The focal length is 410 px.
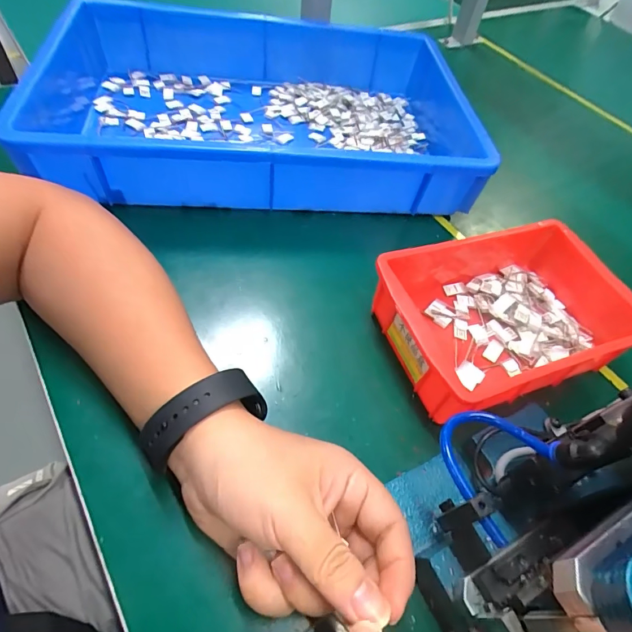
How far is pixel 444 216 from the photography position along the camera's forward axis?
453 millimetres

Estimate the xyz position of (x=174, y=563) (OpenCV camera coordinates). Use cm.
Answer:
(-8.3, 14.6, 24.6)

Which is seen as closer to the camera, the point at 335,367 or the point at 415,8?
the point at 335,367

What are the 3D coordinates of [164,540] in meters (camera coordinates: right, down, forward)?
(-0.091, 0.135, 0.252)

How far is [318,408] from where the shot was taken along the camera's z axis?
303 mm

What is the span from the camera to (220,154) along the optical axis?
0.348m

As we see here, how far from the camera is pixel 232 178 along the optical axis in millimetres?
374

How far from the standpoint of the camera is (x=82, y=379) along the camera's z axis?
0.293m

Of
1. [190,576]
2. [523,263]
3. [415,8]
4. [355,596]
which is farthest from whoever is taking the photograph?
[415,8]

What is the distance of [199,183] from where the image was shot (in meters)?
0.377

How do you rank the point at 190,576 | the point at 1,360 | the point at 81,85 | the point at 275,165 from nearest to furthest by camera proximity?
the point at 190,576, the point at 275,165, the point at 81,85, the point at 1,360

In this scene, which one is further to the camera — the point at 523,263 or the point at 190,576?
the point at 523,263

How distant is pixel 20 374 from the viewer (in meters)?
0.927

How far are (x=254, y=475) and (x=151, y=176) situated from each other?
27.9 centimetres

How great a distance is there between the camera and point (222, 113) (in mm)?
500

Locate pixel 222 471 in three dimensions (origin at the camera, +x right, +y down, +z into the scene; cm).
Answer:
(-4.7, 7.8, 20.9)

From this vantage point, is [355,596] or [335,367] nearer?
[355,596]

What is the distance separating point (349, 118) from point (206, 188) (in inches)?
9.28

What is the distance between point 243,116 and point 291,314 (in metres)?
0.281

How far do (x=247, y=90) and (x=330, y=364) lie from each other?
0.396 meters

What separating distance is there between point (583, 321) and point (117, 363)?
383mm

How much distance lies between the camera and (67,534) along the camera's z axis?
16.13 inches

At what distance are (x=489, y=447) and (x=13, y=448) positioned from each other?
100.9 centimetres
